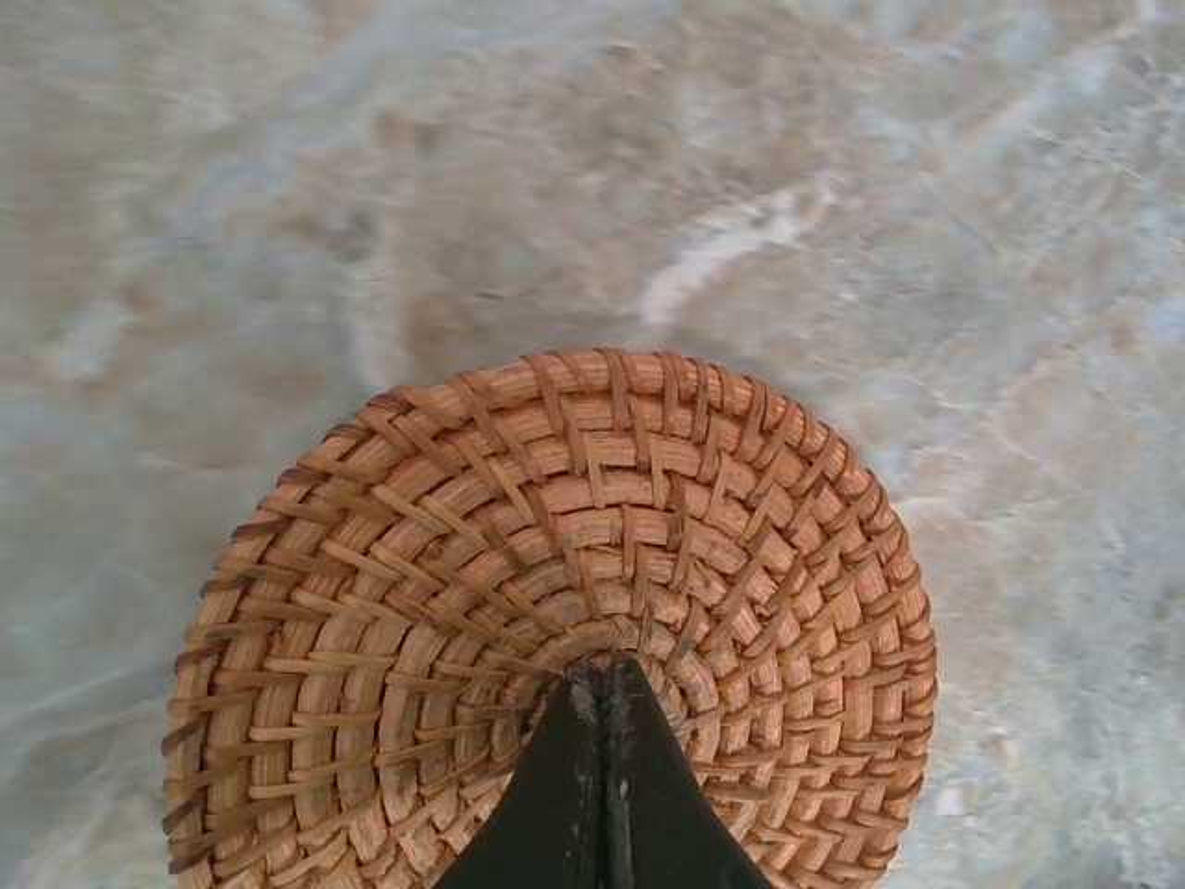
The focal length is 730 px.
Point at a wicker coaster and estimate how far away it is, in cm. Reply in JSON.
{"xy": [463, 593], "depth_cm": 9.0}
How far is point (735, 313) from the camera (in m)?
0.102
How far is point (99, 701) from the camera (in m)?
0.086
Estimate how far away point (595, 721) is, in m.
0.075
